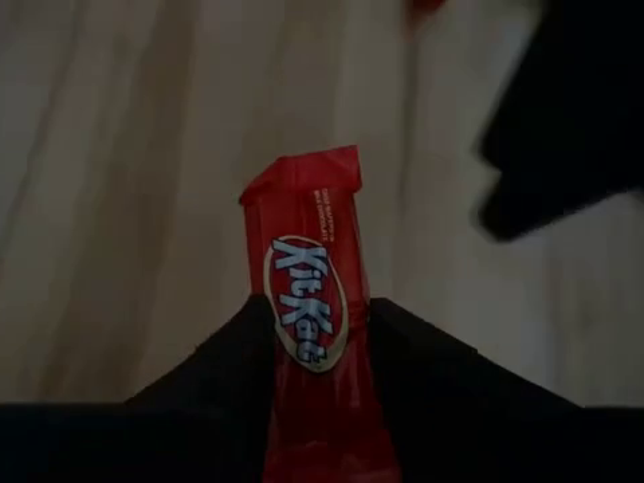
> How far away does the red candy near (313, 295) sit from the point where this was shot? Reply in plain English.
The distance from the camera to the red candy near (313, 295) is 0.10 metres.
> How far away does pixel (344, 447) sit from the point where this was shot? Reply in plain English.
The distance from the camera to pixel (344, 447) is 0.09 metres.
> How far away does pixel (273, 432) sit from the point where this was shot? Reply in plain English.
The distance from the camera to pixel (273, 432) is 0.09 metres.
> How far away does pixel (350, 346) sit from the point where this was shot? Reply in plain English.
The distance from the camera to pixel (350, 346) is 0.10 metres.
> How far away does pixel (94, 319) sit from the point where this was shot? Reply in plain English.
The distance from the camera to pixel (94, 319) is 0.13 metres.
> How far away does pixel (643, 372) sit from the point where this was shot? Reply in plain English.
The distance from the camera to pixel (643, 372) is 0.31 metres.
> Can you tell how far pixel (455, 66) is from the camera? Reply in plain English.
In camera coordinates, pixel (455, 66) has a depth of 0.27 metres.
